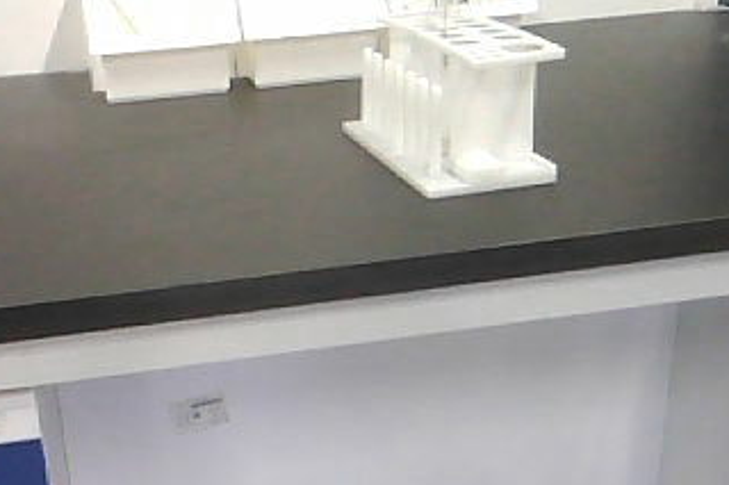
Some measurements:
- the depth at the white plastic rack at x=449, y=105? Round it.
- around 82 cm
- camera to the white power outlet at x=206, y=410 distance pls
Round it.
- around 115 cm
